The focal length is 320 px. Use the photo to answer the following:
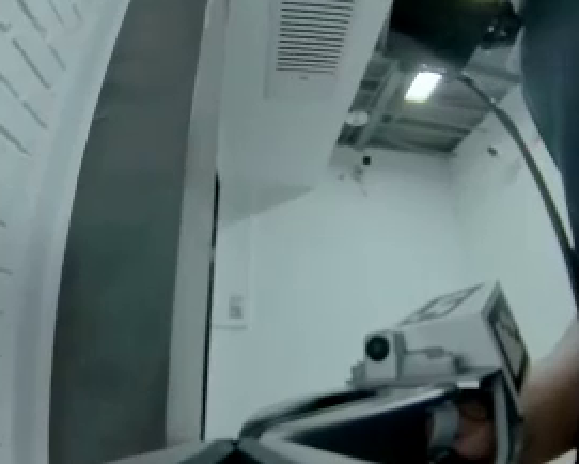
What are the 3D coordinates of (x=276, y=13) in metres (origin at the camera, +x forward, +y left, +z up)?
(1.587, 0.024, 1.143)

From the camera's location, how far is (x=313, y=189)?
3533mm

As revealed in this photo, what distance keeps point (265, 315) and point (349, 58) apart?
215.6 centimetres

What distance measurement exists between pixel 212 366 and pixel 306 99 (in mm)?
2311

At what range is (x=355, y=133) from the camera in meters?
3.745

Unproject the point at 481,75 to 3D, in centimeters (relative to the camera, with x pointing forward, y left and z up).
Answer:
(283.6, -181.1, 146.7)

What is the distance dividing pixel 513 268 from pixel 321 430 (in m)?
3.386

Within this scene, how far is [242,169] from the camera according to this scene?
10.206ft

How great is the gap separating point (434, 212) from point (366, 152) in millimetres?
1029

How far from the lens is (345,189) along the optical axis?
363.1cm

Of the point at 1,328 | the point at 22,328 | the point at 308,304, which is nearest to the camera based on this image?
the point at 1,328

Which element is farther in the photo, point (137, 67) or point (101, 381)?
point (137, 67)

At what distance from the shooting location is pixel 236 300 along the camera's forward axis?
9.649 ft

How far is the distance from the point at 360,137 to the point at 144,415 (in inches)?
147.53

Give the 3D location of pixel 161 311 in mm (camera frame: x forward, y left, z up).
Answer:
(450, 192, -118)

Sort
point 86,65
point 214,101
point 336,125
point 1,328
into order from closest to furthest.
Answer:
point 1,328 → point 86,65 → point 214,101 → point 336,125

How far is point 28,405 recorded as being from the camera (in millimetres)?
339

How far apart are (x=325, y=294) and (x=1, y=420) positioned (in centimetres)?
292.9

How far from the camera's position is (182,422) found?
1.677ft

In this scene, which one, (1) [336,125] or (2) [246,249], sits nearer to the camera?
(1) [336,125]

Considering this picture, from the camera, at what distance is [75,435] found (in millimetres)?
358

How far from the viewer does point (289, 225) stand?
334.2 centimetres

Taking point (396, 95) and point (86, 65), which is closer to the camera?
point (86, 65)
